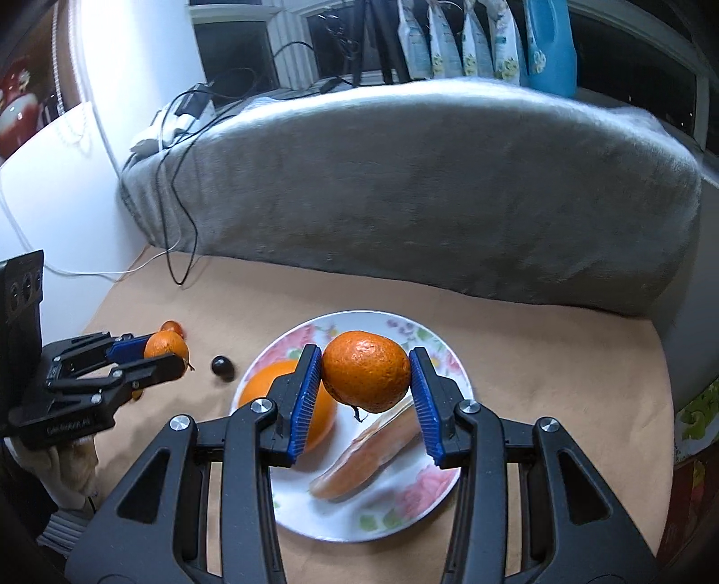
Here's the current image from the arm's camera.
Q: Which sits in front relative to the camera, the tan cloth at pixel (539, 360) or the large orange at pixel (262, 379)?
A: the large orange
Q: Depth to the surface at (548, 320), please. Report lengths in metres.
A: 0.219 metres
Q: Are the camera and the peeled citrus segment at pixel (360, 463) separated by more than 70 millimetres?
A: yes
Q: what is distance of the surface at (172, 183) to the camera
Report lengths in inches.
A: 12.1 inches
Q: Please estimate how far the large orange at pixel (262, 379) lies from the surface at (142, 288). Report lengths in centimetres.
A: 39.4 centimetres
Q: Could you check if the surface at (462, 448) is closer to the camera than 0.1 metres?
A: yes
